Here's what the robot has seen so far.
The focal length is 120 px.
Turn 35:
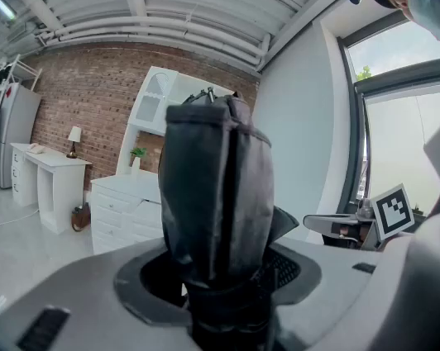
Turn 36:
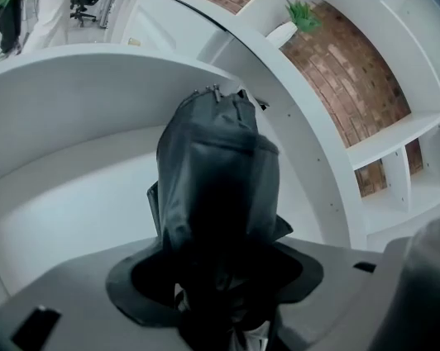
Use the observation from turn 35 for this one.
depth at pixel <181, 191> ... 6 cm.
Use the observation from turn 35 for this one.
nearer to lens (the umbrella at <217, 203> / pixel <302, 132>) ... The umbrella at <217, 203>.
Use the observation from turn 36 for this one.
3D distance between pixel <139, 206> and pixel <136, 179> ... 2 cm.
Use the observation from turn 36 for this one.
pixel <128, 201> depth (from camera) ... 9 cm.
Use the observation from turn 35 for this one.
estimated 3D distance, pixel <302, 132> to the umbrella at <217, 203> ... 101 cm.
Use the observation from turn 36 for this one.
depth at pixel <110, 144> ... 9 cm.
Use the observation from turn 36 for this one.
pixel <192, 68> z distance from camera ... 8 cm.
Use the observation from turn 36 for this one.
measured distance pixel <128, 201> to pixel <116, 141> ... 6 cm.
